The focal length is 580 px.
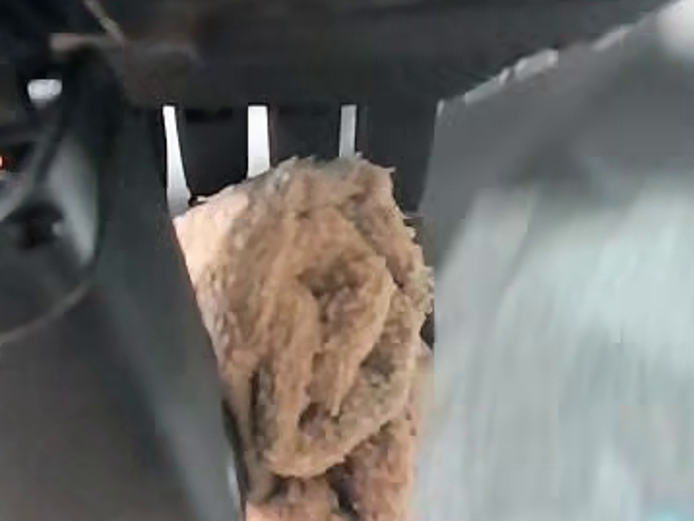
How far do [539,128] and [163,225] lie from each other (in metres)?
0.150

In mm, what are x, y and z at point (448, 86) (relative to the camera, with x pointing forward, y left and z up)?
(65, -10, 19)

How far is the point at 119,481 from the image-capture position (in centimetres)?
7.3

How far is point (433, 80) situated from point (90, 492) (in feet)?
0.217

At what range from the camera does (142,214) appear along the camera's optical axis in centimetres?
6.6

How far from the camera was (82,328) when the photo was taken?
59 millimetres

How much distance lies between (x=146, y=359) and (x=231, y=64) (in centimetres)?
3.5

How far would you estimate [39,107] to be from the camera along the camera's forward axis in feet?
0.188

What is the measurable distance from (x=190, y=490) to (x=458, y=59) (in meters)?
0.064

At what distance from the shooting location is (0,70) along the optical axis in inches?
2.18

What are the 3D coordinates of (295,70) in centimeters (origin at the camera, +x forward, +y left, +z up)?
(6.2, 0.6, 2.0)

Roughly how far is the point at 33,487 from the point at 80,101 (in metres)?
0.049

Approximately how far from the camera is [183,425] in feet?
0.248

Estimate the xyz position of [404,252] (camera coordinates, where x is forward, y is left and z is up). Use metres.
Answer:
(0.090, -0.008, 0.001)

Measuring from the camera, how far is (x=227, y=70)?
0.202 feet

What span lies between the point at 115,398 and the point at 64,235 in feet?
0.073

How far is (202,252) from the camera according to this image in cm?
8.8

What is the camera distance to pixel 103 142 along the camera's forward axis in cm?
6.1
